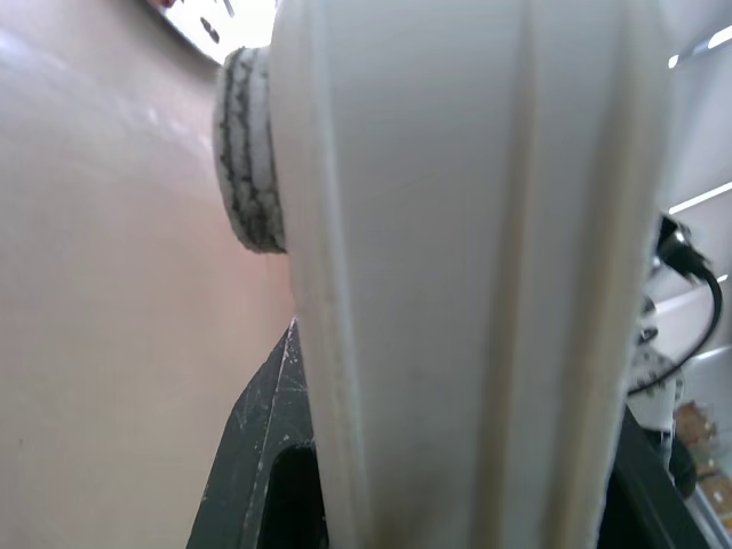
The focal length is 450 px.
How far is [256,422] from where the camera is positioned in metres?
0.065

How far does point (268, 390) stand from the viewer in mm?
68

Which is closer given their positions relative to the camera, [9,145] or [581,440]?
[581,440]

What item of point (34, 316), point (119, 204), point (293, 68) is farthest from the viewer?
point (119, 204)

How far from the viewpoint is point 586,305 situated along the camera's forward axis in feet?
0.192

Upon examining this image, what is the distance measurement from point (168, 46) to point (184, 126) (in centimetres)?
7.0

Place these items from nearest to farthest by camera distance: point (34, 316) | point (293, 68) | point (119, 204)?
point (293, 68) < point (34, 316) < point (119, 204)

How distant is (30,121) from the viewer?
6.87 inches

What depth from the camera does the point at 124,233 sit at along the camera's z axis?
0.195 meters

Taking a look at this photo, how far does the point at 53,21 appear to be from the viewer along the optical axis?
8.25 inches

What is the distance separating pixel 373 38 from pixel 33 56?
0.687ft

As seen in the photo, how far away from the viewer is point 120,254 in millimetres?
189

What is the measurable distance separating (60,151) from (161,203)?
0.170 ft

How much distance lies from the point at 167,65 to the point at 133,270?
0.551ft

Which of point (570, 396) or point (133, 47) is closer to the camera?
point (570, 396)

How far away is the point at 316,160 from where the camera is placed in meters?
0.053

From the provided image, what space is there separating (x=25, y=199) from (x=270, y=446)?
15.6cm

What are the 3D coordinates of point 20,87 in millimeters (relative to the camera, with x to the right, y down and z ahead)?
(-138, -75, 177)

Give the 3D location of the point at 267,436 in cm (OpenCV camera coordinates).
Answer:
(-1.4, 2.2, 6.3)

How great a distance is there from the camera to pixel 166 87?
276 mm

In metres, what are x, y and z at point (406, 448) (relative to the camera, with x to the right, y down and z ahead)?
(0.005, 0.023, 0.061)

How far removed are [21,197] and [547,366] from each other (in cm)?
18.1

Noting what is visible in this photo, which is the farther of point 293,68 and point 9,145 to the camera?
point 9,145
